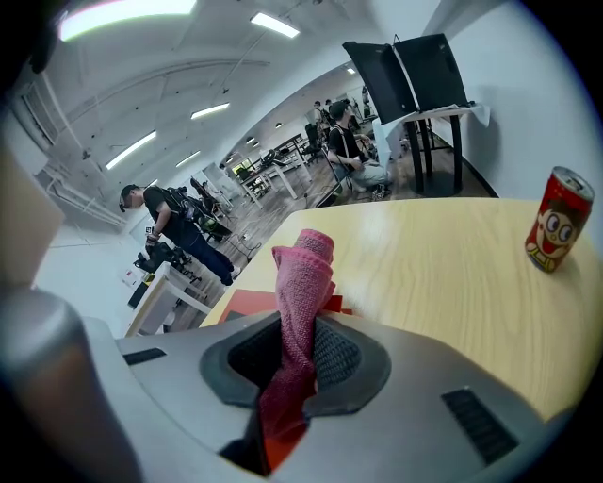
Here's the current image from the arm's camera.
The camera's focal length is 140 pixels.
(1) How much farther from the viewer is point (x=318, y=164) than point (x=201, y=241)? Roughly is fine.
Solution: 226 cm
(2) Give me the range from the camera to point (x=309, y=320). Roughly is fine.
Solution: 8 cm
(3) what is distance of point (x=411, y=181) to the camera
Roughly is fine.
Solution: 128 cm
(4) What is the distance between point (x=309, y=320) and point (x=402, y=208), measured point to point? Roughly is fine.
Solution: 22 cm
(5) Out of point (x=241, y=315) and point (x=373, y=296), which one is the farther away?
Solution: point (x=241, y=315)
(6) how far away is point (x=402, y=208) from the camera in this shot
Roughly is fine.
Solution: 20 cm
